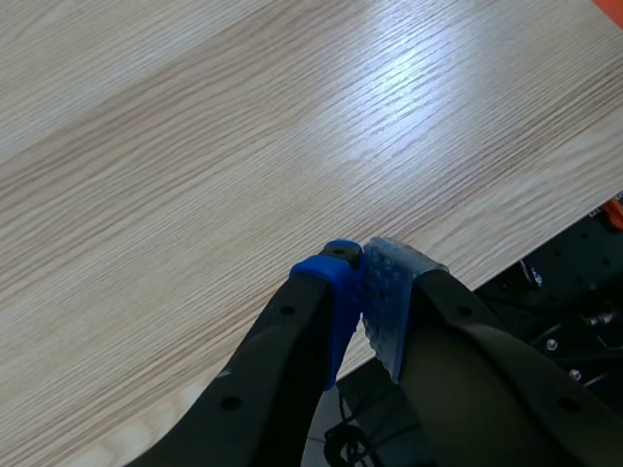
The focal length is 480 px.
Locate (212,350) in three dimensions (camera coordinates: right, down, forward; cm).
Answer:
(-4.7, 5.6, 22.6)

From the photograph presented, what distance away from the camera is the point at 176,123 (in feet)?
0.868

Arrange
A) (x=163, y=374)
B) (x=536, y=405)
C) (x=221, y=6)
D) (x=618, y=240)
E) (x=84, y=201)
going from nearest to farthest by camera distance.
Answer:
(x=536, y=405)
(x=163, y=374)
(x=84, y=201)
(x=221, y=6)
(x=618, y=240)

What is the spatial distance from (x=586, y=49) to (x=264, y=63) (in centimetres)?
17.2

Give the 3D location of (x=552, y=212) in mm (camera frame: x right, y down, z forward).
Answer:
(115, -10, 221)

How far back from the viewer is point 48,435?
22.5cm

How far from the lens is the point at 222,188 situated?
24.9 cm

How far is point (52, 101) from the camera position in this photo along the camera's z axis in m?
0.281

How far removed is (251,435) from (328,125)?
0.208 metres

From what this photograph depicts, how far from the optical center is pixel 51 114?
10.95 inches

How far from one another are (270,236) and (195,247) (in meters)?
0.039

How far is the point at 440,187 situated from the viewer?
23.3 centimetres

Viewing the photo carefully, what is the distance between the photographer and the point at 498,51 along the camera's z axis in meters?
0.250

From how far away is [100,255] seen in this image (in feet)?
0.813

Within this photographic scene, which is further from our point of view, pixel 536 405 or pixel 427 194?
pixel 427 194

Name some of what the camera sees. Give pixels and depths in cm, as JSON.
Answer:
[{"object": "table", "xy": [177, 124], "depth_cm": 26.4}]

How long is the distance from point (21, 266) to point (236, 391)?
0.762ft

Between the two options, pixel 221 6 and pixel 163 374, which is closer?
pixel 163 374
